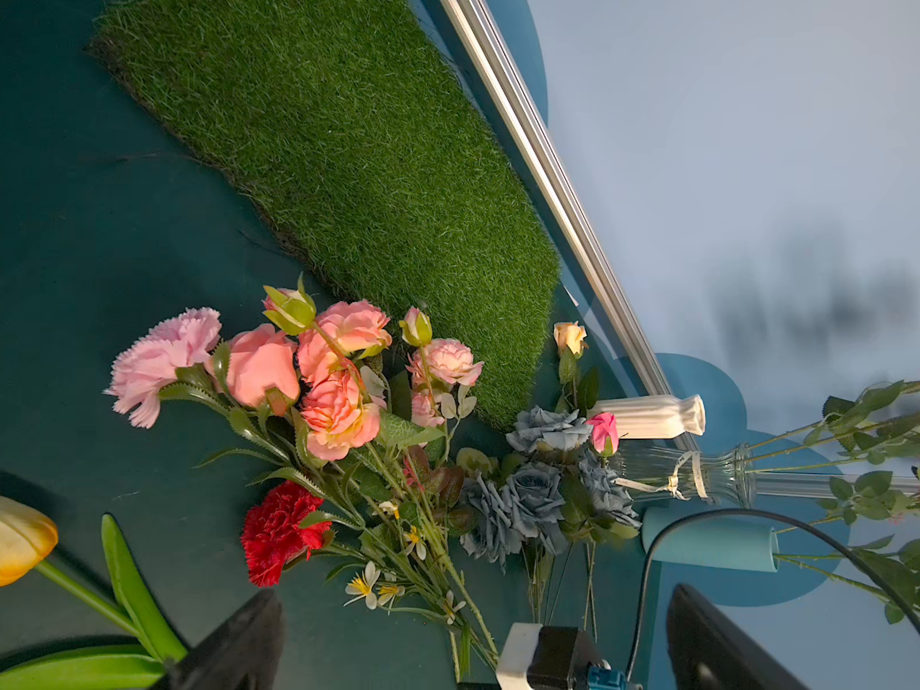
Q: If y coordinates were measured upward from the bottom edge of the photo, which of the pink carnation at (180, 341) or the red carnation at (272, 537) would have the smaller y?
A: the red carnation
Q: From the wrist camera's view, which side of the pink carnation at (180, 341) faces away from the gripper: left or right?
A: left
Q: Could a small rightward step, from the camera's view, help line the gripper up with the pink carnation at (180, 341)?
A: no
